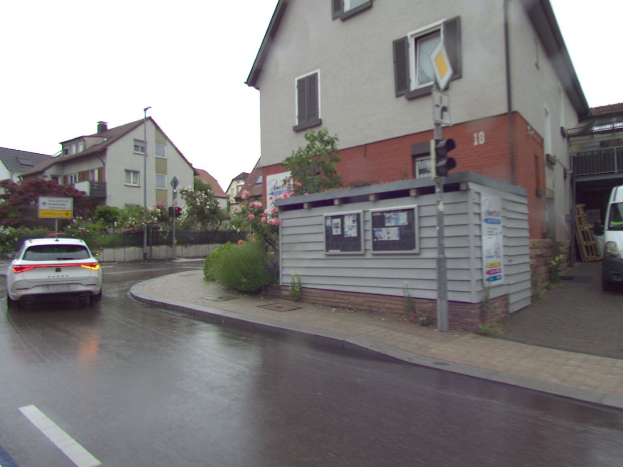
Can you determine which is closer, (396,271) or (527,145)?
(396,271)

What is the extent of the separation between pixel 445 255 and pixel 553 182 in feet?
25.4

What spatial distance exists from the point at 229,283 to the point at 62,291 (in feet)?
11.1

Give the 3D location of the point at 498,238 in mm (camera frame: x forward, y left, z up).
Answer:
(7266, -3172, -77)

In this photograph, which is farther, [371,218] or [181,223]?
[181,223]

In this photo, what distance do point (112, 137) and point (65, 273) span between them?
3257 cm

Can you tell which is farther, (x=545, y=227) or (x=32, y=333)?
(x=32, y=333)

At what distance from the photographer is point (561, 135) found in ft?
46.5

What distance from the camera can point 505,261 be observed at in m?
7.54

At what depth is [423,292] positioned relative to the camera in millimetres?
7182

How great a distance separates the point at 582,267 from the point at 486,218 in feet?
29.8

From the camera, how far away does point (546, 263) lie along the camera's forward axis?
10428 millimetres

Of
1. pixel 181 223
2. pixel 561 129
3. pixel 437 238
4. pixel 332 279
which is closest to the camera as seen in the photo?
pixel 437 238

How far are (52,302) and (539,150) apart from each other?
38.1 feet

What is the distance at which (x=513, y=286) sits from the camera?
25.8 ft

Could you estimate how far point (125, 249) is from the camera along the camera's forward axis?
23973mm

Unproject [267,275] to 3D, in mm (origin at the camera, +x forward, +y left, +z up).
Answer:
(10261, 1000, -947)

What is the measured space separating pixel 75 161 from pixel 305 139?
31.5 m

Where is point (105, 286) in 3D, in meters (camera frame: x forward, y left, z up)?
(9.29, 4.20, -1.06)

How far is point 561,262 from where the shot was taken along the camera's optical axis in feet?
40.7

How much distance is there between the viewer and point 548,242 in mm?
10684

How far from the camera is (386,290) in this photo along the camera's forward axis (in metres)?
7.68

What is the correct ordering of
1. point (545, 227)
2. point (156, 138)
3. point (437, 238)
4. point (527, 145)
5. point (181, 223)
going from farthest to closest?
point (156, 138), point (181, 223), point (545, 227), point (527, 145), point (437, 238)
